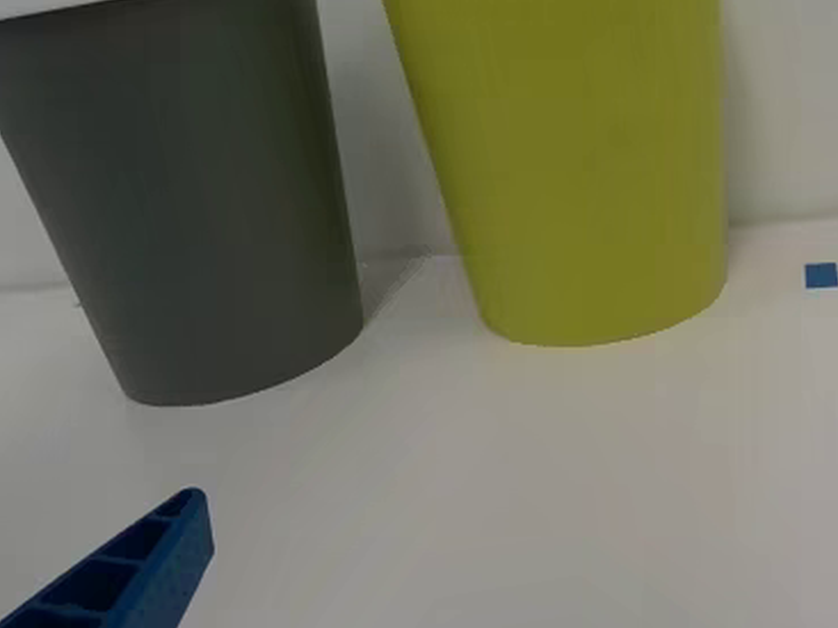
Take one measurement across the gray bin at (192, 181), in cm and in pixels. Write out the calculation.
Real size: about 16.5 cm
Opposite edges: (41, 219), (338, 172)
Size in pixels = sqrt((338 - 41)^2 + (219 - 172)^2) = 301 px
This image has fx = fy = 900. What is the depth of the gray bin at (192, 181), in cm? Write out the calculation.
Depth = focal length * real size / size in pixels = 900 * 16.5 / 301 = 49.3 cm
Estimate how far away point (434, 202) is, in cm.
70.4
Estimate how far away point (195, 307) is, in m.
0.496
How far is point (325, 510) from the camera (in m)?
0.395
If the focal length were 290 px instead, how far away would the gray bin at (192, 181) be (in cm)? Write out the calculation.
Depth = focal length * real size / size in pixels = 290 * 16.5 / 301 = 15.9 cm
